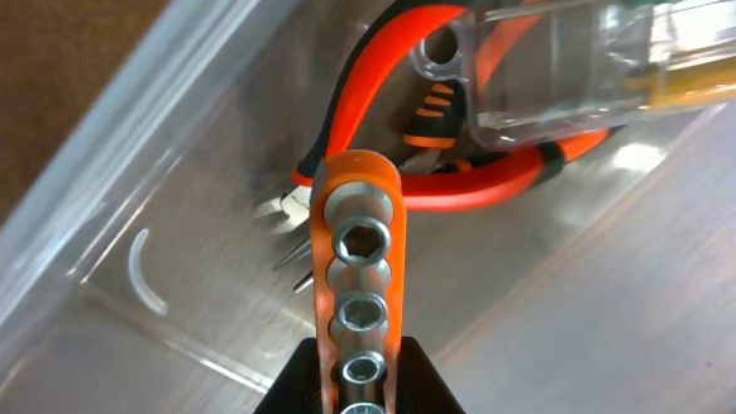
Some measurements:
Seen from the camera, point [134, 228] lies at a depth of 0.15m.
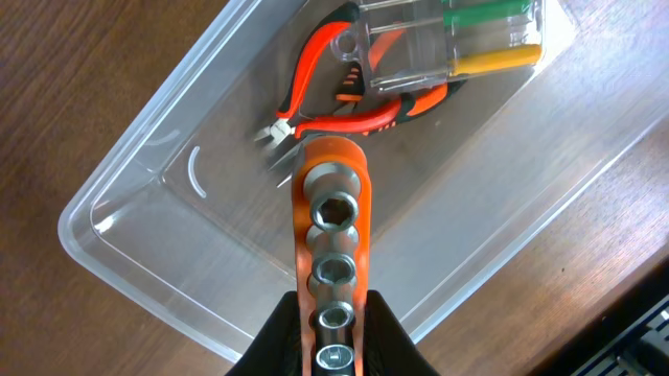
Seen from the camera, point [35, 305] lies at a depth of 0.26m.
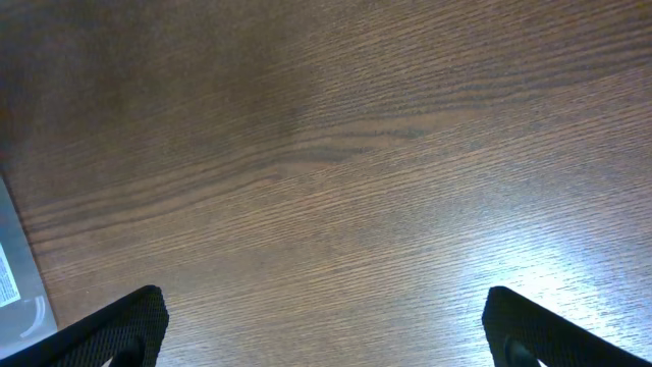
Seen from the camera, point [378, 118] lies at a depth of 0.22m.
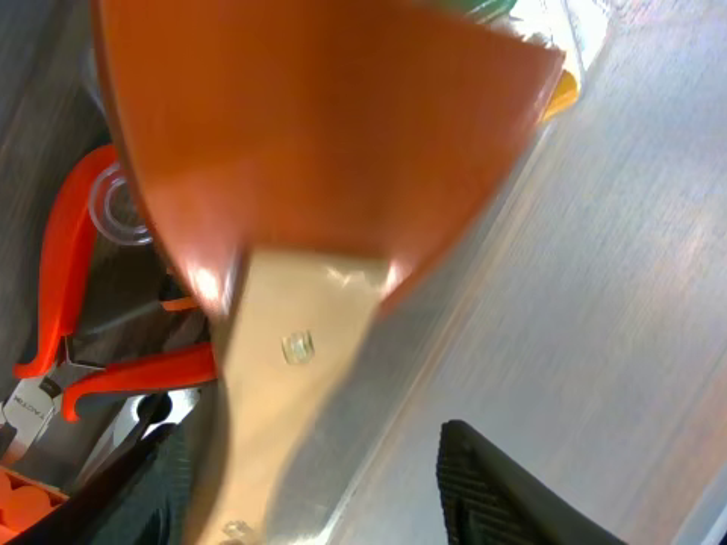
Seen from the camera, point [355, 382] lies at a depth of 0.19m.
